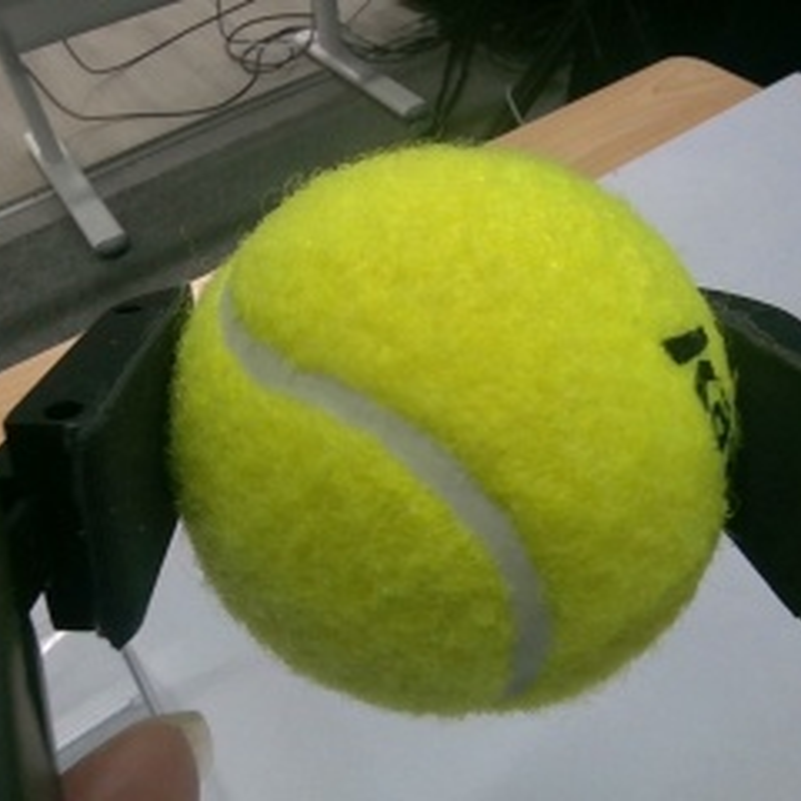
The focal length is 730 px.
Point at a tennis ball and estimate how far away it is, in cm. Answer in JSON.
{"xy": [452, 412], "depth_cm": 7.2}
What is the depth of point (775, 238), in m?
0.427
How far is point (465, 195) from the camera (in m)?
0.081
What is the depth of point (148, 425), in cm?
8.8
